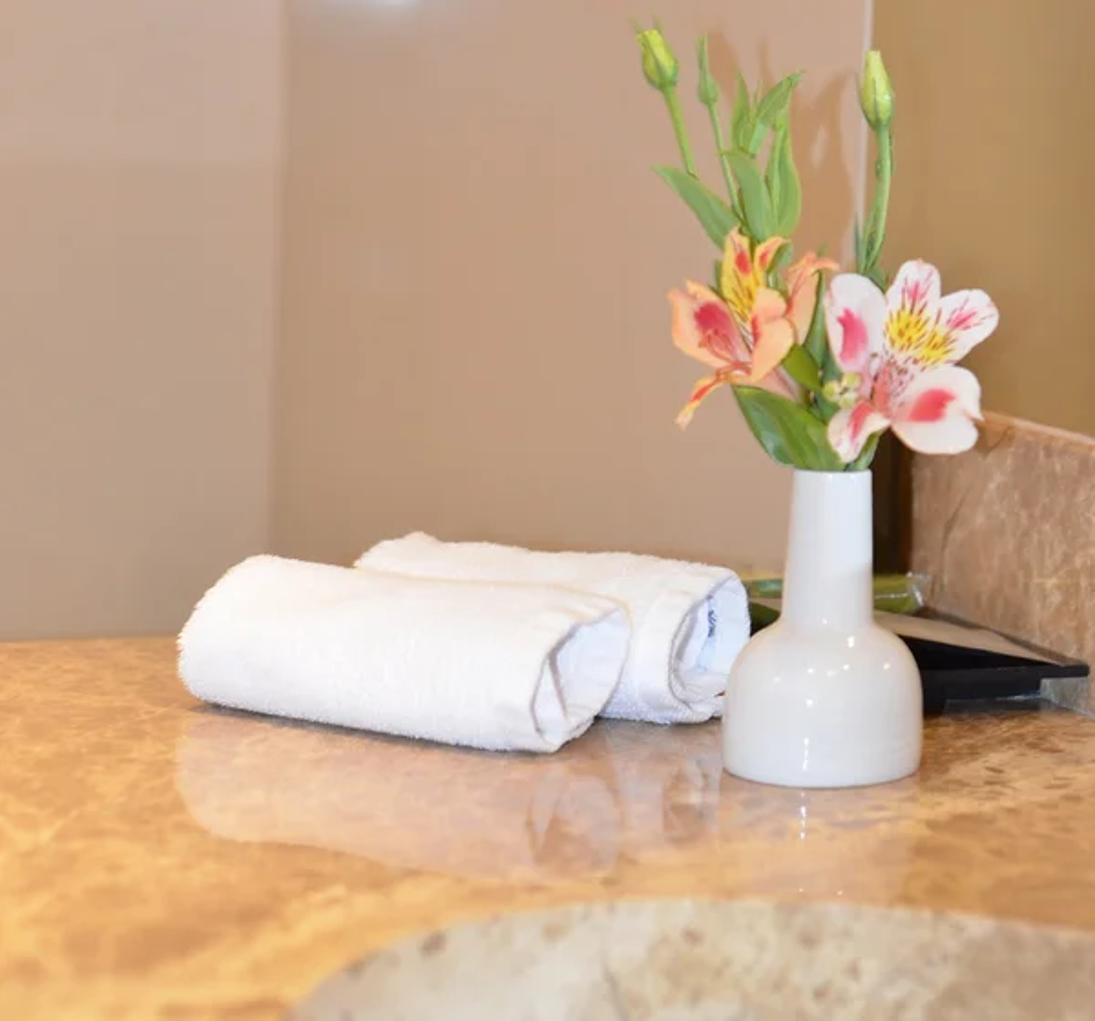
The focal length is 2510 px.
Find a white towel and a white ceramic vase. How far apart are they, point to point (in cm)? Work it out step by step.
White towel: pixel (406, 652), depth ≈ 92.1 cm
White ceramic vase: pixel (825, 658), depth ≈ 88.8 cm
Difference in the image plane ≈ 15.0 cm
Depth difference = 92.1 - 88.8 = 3.3 cm
Distance = √(difference in the image plane² + depth difference²) = √(15.0² + 3.3²) = 15.4 cm
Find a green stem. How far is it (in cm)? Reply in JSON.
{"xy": [878, 201], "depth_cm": 89.5}
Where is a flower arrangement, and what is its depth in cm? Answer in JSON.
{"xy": [805, 313], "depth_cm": 87.1}
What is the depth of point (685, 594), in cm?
95.6
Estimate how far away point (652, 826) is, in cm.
83.8
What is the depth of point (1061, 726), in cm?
97.5
